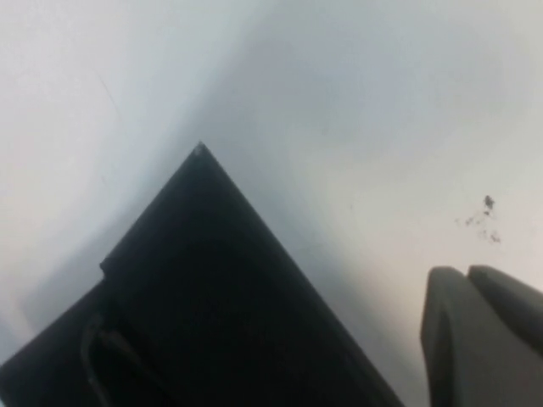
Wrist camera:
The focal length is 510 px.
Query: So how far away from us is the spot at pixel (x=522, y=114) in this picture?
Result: roughly 17.4 cm
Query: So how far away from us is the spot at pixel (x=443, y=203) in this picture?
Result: roughly 18.1 cm
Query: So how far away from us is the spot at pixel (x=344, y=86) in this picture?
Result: roughly 19.2 cm
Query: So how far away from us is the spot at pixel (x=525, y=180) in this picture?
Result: roughly 17.4 cm
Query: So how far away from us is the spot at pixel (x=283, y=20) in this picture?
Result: roughly 19.9 cm
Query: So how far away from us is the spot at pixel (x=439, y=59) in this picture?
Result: roughly 18.2 cm
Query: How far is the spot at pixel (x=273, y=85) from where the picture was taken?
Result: roughly 20.0 cm
